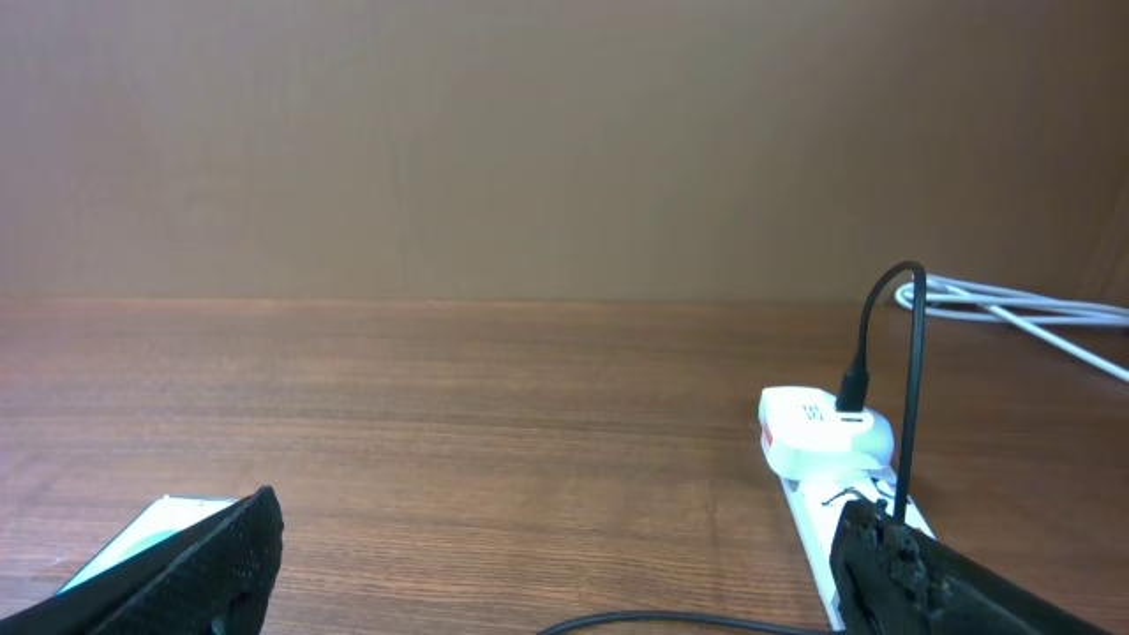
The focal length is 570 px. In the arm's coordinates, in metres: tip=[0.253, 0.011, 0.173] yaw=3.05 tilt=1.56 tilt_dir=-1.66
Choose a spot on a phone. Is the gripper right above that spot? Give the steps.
Phone: pixel (173, 512)
Going straight down, the gripper lands: below the picture
Error right in the picture ≈ -0.246 m
Error up in the picture ≈ 0.193 m
Picture right, in the arm's axes = (cos(yaw), sin(yaw)) = (cos(3.05), sin(3.05)) = (-0.996, 0.091)
Picture up, in the arm's axes = (-sin(yaw), cos(yaw)) = (-0.091, -0.996)
Move = error right · picture right + error up · picture up = -0.246 · (-0.996, 0.091) + 0.193 · (-0.091, -0.996) = (0.227, -0.215) m
Goal = tip + move = (0.253, 0.011) + (0.227, -0.215) = (0.480, -0.204) m
Length of the move = √(0.227² + (-0.215)²) = 0.313 m
Lined up (within 0.02 m)? 0.313 ≥ 0.02, so no
